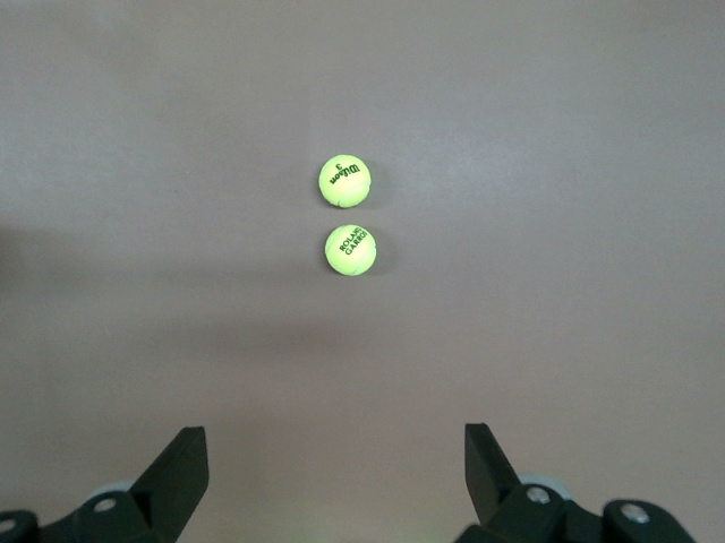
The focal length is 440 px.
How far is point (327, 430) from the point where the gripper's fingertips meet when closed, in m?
0.544

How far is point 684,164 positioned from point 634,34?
7.43 inches

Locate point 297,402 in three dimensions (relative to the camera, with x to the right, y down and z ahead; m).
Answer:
(-0.104, 0.197, 0.668)

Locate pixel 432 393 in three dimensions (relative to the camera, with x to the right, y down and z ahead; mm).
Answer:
(101, 181, 661)

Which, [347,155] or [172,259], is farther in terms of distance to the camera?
[172,259]

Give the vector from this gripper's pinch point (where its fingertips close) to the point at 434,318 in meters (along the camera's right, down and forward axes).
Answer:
(0.112, 0.007, 0.479)

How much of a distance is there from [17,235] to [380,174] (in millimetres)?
536

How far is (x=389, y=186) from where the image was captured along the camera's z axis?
0.615 meters

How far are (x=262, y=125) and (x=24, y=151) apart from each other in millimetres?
343

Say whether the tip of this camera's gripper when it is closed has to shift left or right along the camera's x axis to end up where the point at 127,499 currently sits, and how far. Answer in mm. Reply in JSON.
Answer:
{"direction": "left", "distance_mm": 48}

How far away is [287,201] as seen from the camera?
2.038ft

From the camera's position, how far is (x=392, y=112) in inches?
23.61

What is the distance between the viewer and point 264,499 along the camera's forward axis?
27.37 inches

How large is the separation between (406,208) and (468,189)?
0.091 m

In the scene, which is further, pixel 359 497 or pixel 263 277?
pixel 359 497

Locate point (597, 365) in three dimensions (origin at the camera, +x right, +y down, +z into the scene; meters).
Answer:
(0.346, 0.138, 0.649)

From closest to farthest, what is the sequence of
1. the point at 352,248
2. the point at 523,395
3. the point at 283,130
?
the point at 352,248 → the point at 283,130 → the point at 523,395

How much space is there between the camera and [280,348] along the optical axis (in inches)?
25.79

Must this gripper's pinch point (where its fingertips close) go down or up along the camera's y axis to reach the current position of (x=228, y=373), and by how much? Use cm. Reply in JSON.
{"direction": "down", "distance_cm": 9.3}

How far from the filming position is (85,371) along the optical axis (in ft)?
2.187

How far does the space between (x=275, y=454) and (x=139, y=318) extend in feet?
0.964

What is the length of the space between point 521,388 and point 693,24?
54.6 centimetres

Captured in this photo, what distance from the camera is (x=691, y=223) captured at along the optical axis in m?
0.613

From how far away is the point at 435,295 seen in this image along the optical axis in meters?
0.638

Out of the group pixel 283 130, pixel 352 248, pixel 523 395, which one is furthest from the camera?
pixel 523 395

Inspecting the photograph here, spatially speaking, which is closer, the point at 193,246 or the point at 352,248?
the point at 352,248

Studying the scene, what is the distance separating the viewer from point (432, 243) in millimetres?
626
